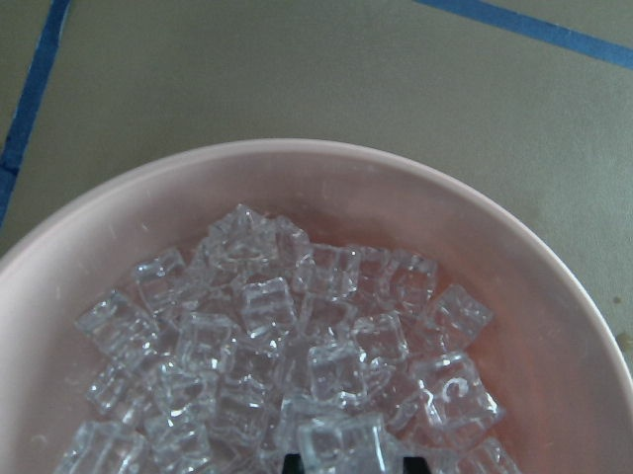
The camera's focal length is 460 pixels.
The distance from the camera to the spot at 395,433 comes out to 6.8 inches.
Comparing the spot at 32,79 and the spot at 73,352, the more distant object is the spot at 32,79.
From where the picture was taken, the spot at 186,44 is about 8.7 inches away.
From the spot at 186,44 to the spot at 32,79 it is 2.9 inches.
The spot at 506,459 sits 6.7 inches from the camera.
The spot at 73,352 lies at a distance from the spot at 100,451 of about 1.6 inches.
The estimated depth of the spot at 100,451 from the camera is 6.7 inches.
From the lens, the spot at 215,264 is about 6.8 inches away.
